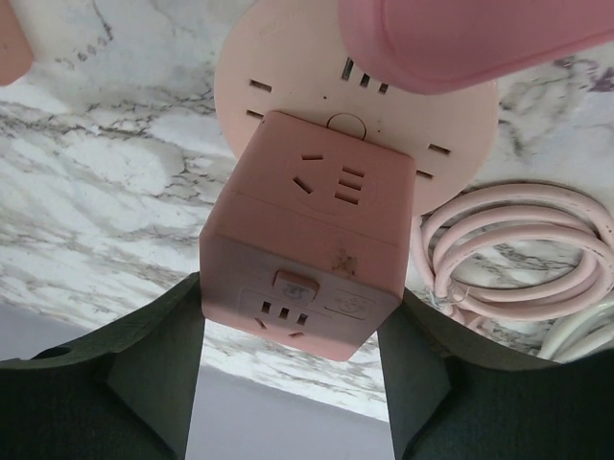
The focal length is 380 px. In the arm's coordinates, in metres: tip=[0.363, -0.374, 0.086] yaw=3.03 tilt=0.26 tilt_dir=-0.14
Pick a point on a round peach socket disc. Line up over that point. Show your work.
Round peach socket disc: at (284, 62)
Going straight down, the gripper lands at: (293, 282)
Gap right in the picture ≈ -0.011 m
Gap up in the picture ≈ 0.069 m
Picture right, in the arm's axes = (cos(yaw), sin(yaw)) = (cos(3.03), sin(3.03)) = (-0.994, 0.111)
Picture up, in the arm's axes = (-sin(yaw), cos(yaw)) = (-0.111, -0.994)
Move = gap right * picture right + gap up * picture up = -0.011 * (-0.994, 0.111) + 0.069 * (-0.111, -0.994) = (0.003, -0.070) m
Goal = tip + move = (0.363, -0.374) + (0.003, -0.070) = (0.366, -0.444) m
Length of the move = sqrt(0.003^2 + (-0.070)^2) = 0.070 m
Lined up already (within 0.02 m)? 0.070 >= 0.02, so no
